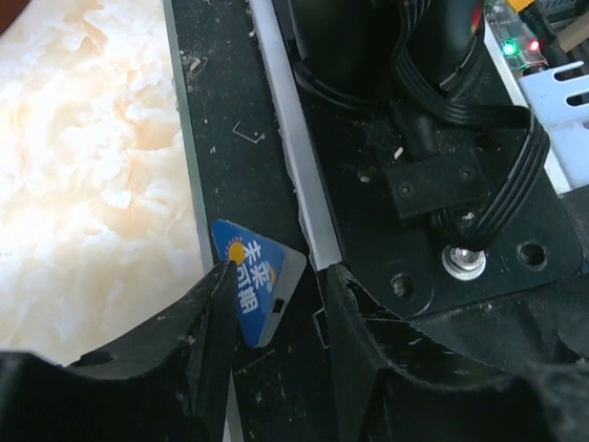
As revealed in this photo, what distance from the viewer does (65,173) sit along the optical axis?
0.601 feet

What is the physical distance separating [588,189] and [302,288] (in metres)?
0.10

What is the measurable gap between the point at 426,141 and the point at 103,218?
12.3 cm

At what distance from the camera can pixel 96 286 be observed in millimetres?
166

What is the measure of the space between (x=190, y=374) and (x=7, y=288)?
0.14 metres

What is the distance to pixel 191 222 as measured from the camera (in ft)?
0.56

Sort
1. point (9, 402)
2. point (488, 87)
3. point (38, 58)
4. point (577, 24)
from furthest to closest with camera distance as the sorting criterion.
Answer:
point (38, 58)
point (577, 24)
point (488, 87)
point (9, 402)

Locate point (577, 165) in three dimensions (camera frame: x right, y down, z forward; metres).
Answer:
(0.095, -0.019, 0.155)

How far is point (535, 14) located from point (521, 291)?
123mm

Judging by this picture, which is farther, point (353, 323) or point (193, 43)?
point (193, 43)

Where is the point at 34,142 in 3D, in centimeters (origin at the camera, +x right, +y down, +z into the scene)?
(-11.2, -3.4, 19.0)

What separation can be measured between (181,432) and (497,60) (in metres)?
0.17

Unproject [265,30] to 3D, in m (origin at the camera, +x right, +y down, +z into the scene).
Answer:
(-0.013, -0.081, 0.192)

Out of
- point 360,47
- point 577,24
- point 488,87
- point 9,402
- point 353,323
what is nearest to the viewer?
point 9,402

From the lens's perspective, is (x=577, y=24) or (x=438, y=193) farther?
(x=577, y=24)

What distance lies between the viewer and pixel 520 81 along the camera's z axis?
16.9 centimetres

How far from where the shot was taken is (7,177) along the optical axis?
186 mm

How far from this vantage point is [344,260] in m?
0.15

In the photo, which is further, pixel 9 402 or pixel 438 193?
pixel 438 193

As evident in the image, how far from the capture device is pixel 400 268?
14.5cm

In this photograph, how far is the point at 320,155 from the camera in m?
0.16

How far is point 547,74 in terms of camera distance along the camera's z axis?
170 mm

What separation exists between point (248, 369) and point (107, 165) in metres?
0.10
